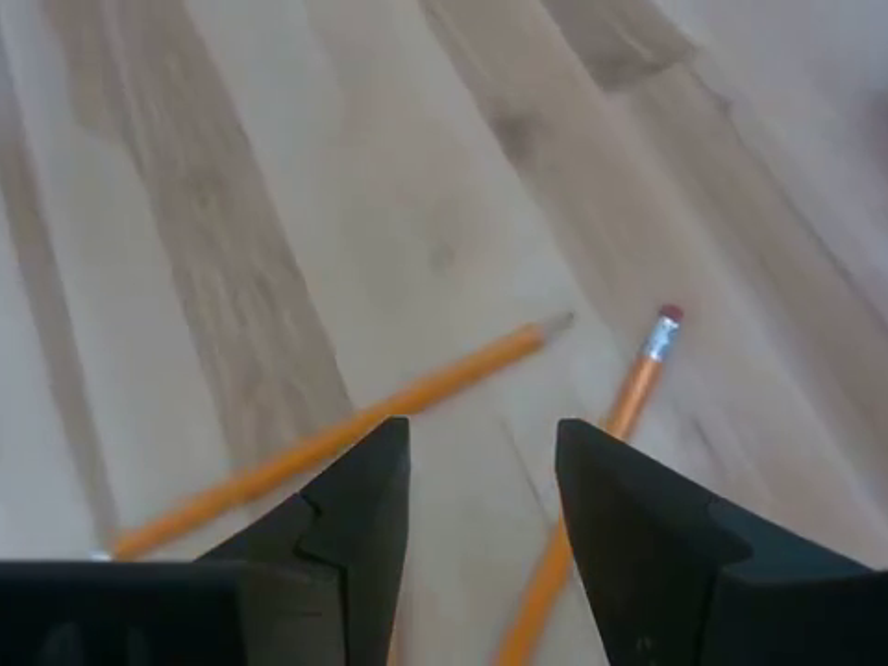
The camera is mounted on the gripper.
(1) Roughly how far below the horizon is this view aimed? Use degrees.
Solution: Roughly 72 degrees.
